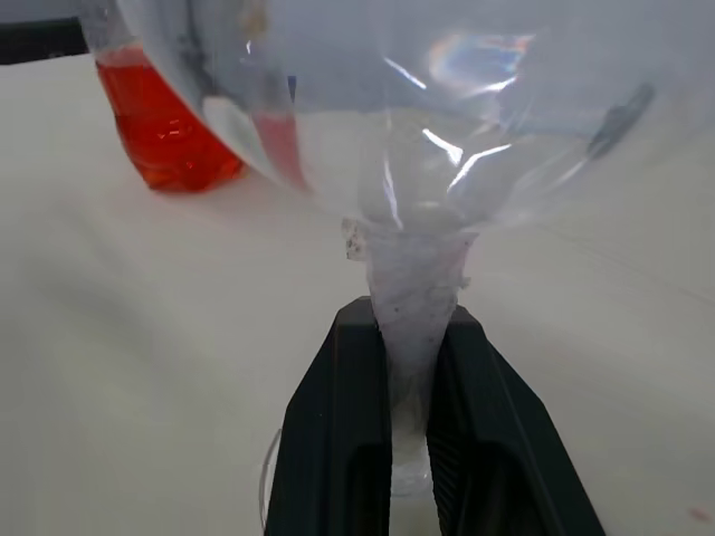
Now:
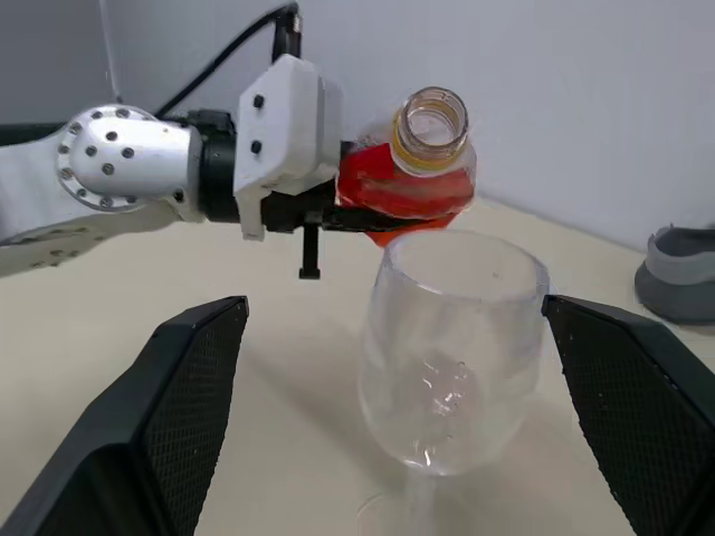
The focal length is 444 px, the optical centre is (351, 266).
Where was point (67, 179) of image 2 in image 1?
out of view
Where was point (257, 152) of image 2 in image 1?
out of view
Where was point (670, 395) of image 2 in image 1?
on the gripper
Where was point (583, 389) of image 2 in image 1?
on the gripper
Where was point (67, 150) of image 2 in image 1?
out of view
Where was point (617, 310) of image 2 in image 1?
on the gripper
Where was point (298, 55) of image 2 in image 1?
out of view
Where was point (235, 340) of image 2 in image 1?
on the gripper
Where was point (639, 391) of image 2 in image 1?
on the gripper
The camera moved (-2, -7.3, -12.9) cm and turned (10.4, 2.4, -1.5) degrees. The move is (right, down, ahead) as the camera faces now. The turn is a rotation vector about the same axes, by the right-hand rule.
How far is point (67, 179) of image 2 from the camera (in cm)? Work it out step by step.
Match in image 1: out of view, so can't triangulate
Estimated depth ≈ 20.7 cm
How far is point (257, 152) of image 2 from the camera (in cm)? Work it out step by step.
Match in image 1: out of view, so can't triangulate
Estimated depth ≈ 18.2 cm
